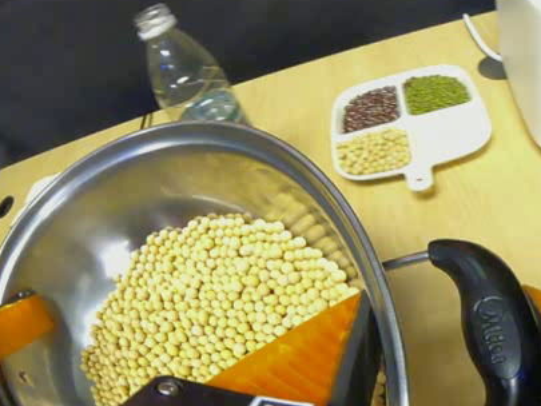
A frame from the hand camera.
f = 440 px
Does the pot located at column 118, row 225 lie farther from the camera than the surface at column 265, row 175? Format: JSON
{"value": true}

